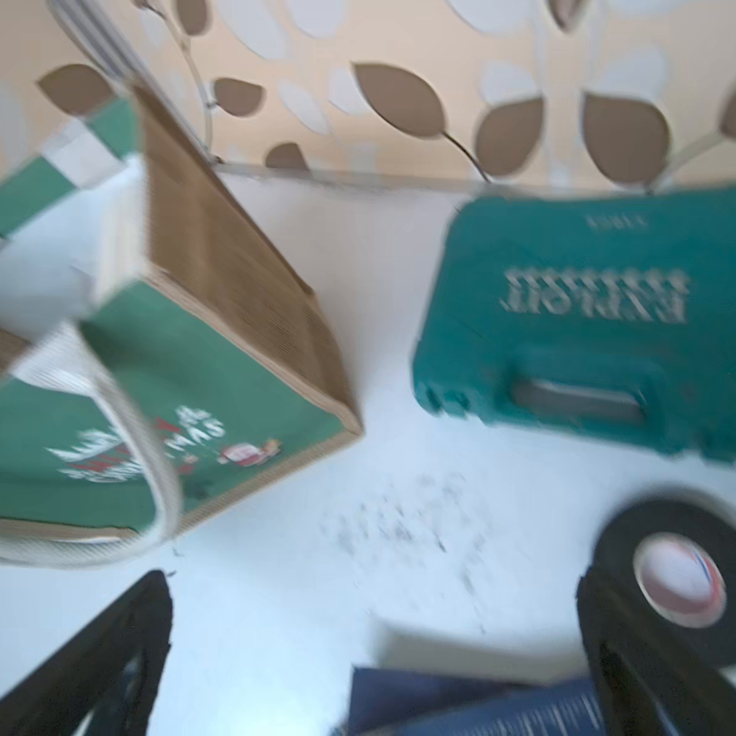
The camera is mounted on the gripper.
Are the gripper fingertips closer than 28 cm to the canvas bag seen at [197, 374]? Reply YES or NO.
Answer:
YES.
Need the left-right offset of the black tape roll seen at [733, 637] wrt the fingertips. Give it in cm. Round it.
Answer:
Right by 20 cm.
Do you know how far the fingertips are from the green tool case seen at [619, 318]? Give it in cm. Round it.
Answer:
About 27 cm.
